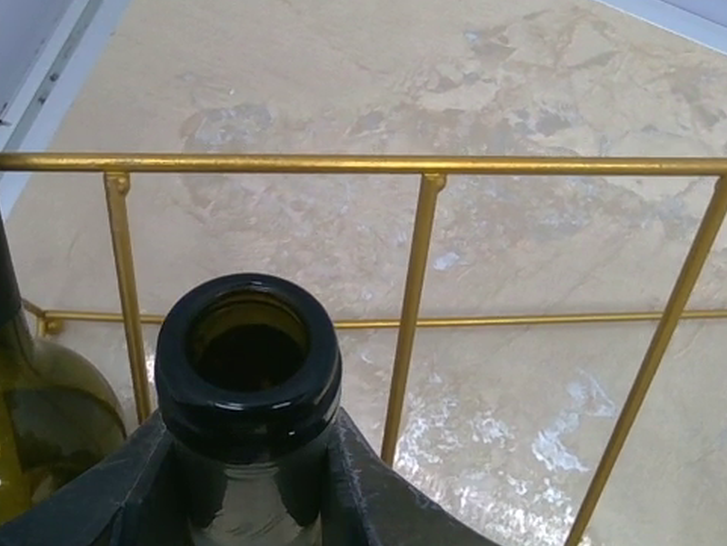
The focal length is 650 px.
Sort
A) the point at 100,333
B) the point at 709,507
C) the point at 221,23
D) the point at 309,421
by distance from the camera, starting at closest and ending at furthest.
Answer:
the point at 309,421
the point at 100,333
the point at 709,507
the point at 221,23

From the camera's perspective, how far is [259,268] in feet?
1.238

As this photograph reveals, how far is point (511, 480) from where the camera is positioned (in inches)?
14.52

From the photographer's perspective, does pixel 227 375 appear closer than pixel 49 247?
Yes

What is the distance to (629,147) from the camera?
43.1 cm

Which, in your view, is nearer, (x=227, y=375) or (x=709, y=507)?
(x=227, y=375)

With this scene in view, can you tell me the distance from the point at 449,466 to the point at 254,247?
0.550 feet

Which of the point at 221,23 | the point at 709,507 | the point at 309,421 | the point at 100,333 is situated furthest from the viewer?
the point at 221,23

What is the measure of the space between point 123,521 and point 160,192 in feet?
1.070

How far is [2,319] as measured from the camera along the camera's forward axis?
16.0 cm

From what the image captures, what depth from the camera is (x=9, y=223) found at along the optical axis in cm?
36.4

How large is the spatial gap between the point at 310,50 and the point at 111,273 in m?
0.187

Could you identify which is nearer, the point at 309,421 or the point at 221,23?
the point at 309,421

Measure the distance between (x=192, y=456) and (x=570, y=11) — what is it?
1.417 ft

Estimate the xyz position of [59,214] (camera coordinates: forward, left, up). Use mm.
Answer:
(369, 180, 35)

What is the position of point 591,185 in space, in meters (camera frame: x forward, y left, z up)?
(0.420, -0.138, 0.053)

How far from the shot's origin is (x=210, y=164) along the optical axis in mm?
168

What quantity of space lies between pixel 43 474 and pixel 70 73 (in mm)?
302

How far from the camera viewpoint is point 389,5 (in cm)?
43.3

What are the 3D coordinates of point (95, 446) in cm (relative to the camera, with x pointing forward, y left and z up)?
(18.7, 8.1, -5.3)

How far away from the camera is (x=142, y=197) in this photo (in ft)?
1.241

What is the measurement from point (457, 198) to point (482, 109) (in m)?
0.062

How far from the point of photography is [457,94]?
423mm
